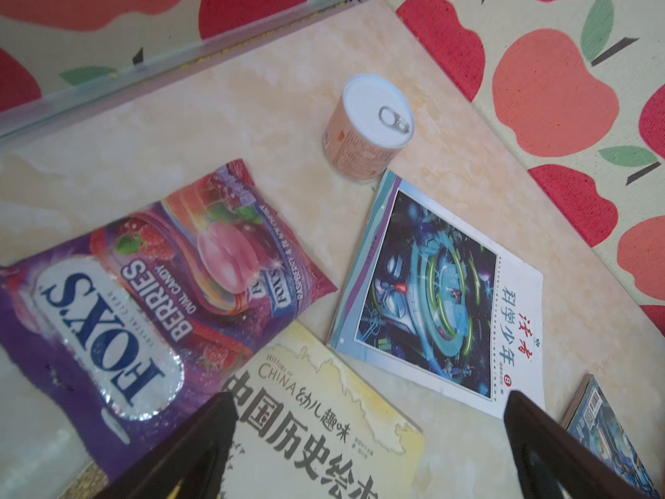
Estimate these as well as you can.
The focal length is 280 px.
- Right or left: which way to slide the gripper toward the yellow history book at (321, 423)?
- left
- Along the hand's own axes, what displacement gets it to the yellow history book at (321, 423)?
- left by 3.7 cm, then down by 12.3 cm, then forward by 7.1 cm
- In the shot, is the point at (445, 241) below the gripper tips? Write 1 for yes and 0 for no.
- 0
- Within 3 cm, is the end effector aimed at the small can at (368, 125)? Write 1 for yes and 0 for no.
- 0
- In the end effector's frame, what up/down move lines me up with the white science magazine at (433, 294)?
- down by 8.9 cm
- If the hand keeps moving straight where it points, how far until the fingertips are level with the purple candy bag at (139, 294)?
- 7.6 cm
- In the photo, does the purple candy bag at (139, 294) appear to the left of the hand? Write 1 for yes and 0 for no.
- 1
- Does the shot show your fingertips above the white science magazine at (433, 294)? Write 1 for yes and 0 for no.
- 0
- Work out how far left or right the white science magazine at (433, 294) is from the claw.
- right by 6.7 cm
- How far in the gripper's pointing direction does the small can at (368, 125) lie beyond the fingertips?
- 20.7 cm
